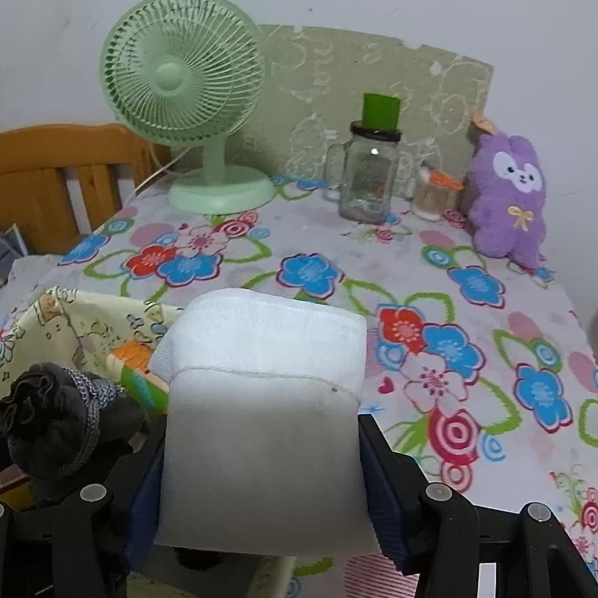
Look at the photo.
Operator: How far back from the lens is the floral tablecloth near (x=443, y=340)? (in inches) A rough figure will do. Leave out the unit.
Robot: 13
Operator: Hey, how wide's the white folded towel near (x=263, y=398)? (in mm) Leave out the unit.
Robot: 56
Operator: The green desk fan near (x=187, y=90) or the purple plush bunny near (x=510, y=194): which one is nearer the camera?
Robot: green desk fan
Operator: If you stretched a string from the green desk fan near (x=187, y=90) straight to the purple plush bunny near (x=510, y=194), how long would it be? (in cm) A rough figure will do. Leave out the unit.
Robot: 45
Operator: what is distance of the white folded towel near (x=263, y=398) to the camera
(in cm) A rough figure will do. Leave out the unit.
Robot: 10
